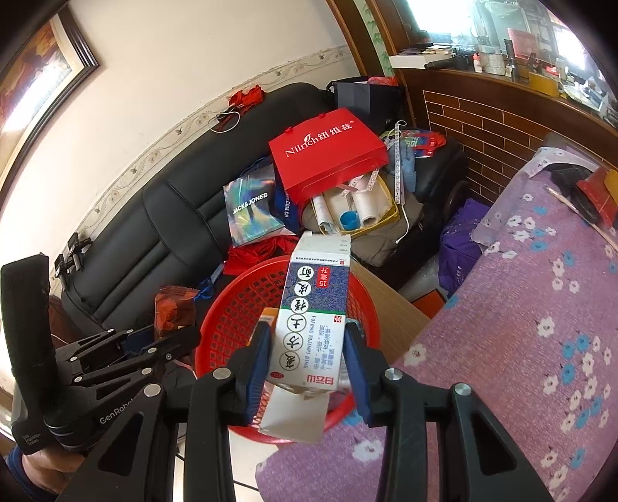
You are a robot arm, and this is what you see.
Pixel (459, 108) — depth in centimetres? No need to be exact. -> 60
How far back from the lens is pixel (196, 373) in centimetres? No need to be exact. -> 23
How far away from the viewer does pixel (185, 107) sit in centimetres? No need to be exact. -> 85
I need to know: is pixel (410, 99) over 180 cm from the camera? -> no
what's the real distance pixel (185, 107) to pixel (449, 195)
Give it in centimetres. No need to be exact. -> 125
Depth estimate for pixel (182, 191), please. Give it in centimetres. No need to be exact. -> 86
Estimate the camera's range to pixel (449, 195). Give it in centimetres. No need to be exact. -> 77
